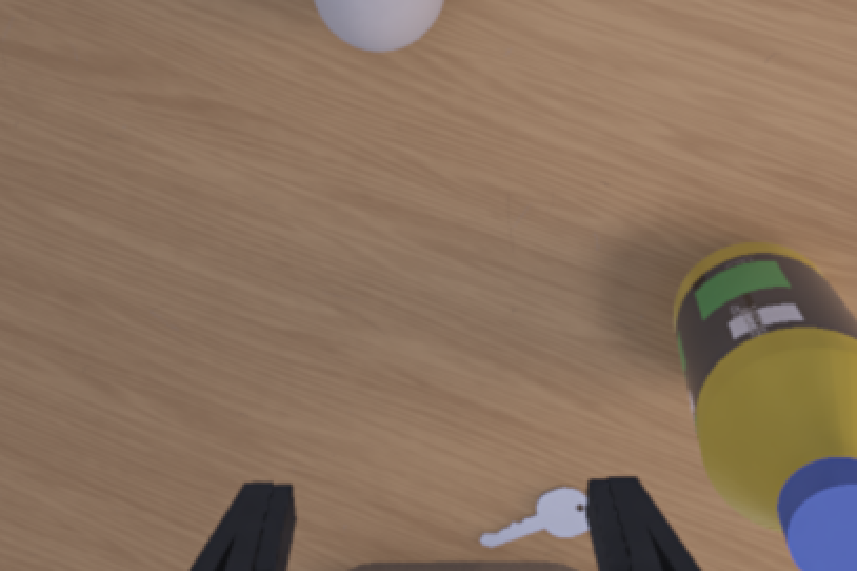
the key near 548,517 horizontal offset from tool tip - right: 2.1 inches
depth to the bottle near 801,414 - 9.4 inches
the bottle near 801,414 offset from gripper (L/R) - right: 3.9 inches
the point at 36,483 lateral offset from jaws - left: 7.9 inches
